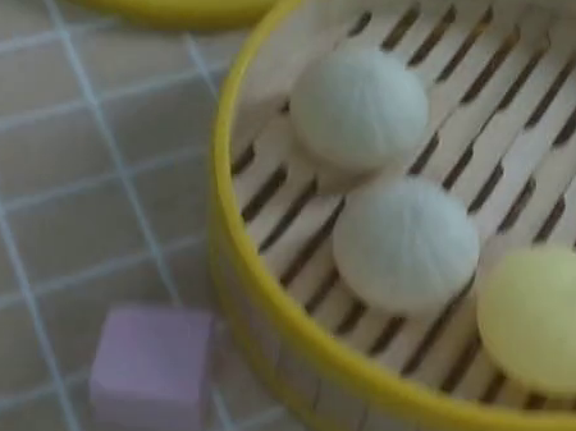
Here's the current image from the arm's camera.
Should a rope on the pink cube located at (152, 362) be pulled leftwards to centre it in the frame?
No.
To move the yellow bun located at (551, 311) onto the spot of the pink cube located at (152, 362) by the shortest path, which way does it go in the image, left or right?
Left.
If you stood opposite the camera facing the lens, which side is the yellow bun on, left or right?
Left.
